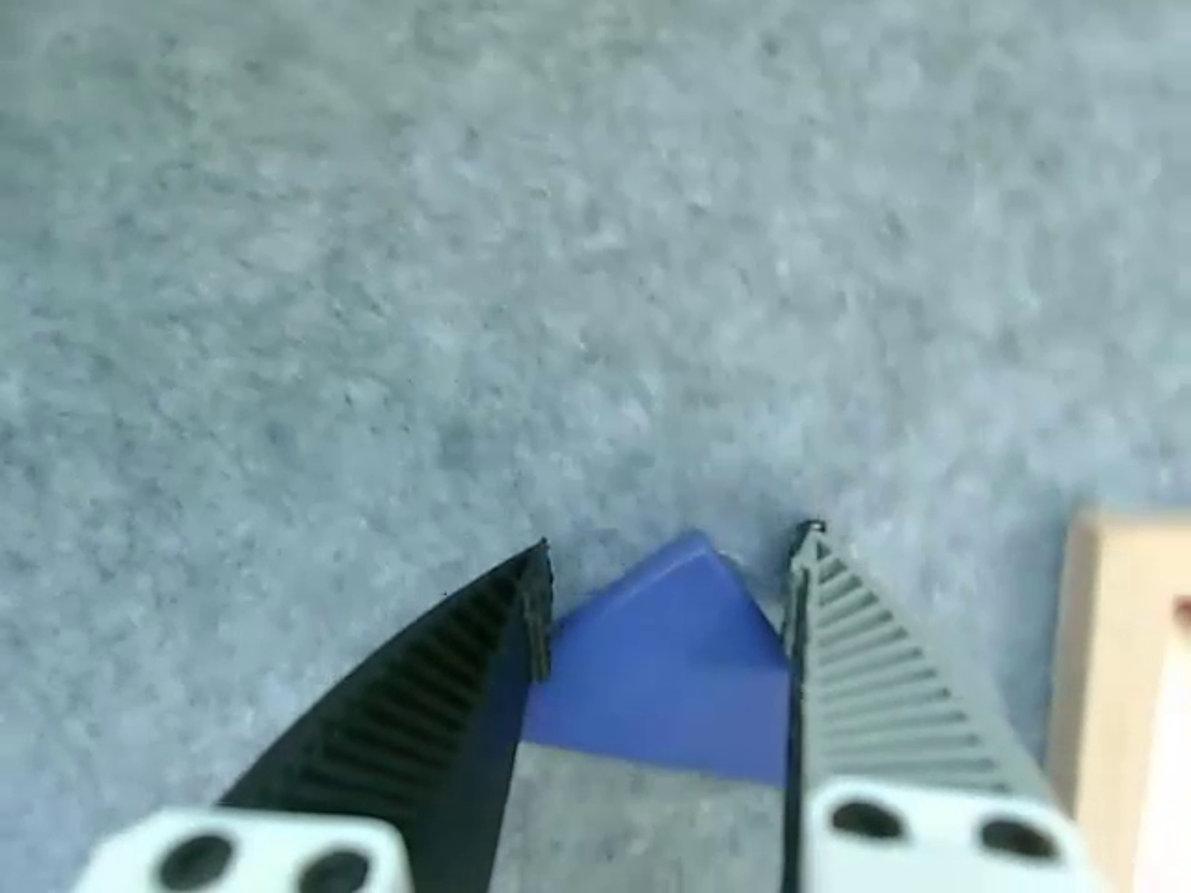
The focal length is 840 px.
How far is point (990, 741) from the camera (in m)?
0.083
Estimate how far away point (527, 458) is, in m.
0.114
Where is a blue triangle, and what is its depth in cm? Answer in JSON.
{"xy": [672, 668], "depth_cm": 11.7}
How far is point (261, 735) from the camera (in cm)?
12.6
